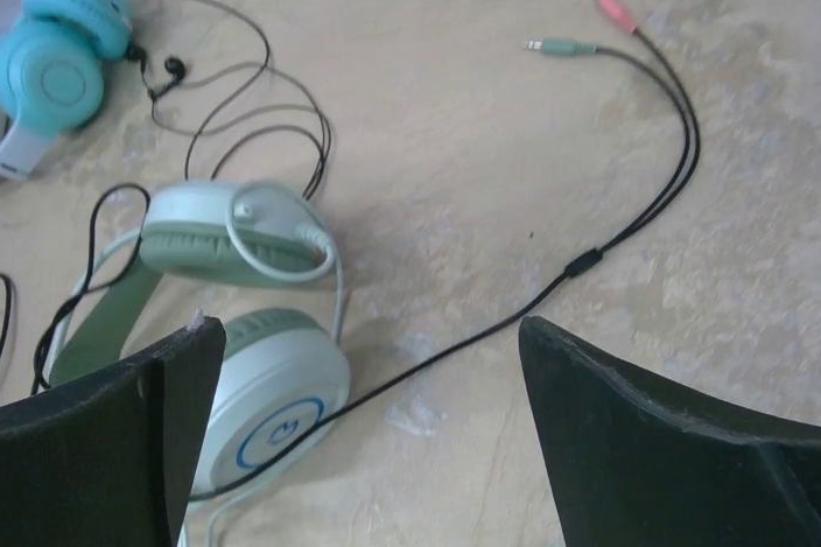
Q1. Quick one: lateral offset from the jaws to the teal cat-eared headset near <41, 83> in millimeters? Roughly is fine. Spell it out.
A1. Left by two hundred sixty-two millimetres.

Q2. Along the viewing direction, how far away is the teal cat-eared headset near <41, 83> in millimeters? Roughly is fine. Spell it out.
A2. Three hundred ninety-five millimetres.

